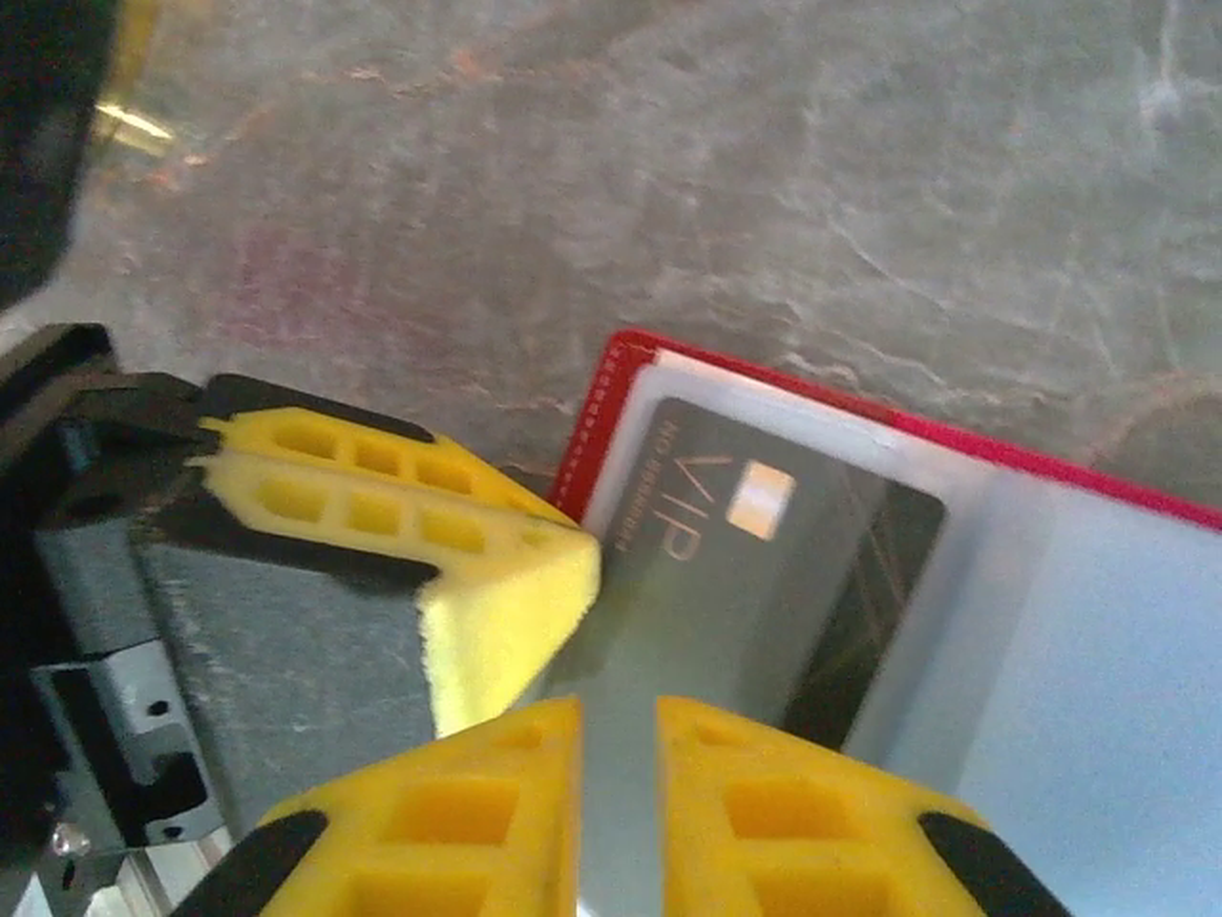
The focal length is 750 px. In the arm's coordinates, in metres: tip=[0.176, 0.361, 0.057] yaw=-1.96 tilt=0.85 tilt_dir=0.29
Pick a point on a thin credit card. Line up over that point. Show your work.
Thin credit card: at (760, 558)
Going straight down, the gripper lands at: (748, 697)
Error right in the picture ≈ 0.004 m
Error up in the picture ≈ 0.023 m
Picture right, in the arm's axes = (cos(yaw), sin(yaw)) = (cos(-1.96), sin(-1.96)) = (-0.379, -0.925)
Picture up, in the arm's axes = (-sin(yaw), cos(yaw)) = (0.925, -0.379)
Move = error right · picture right + error up · picture up = 0.004 · (-0.379, -0.925) + 0.023 · (0.925, -0.379) = (0.020, -0.012) m
Target = tip + move = (0.176, 0.361) + (0.020, -0.012) = (0.196, 0.349) m
Distance to move = √(0.020² + (-0.012)²) = 0.023 m
Lined up before moving (within 0.02 m)? 0.023 ≥ 0.02, so no
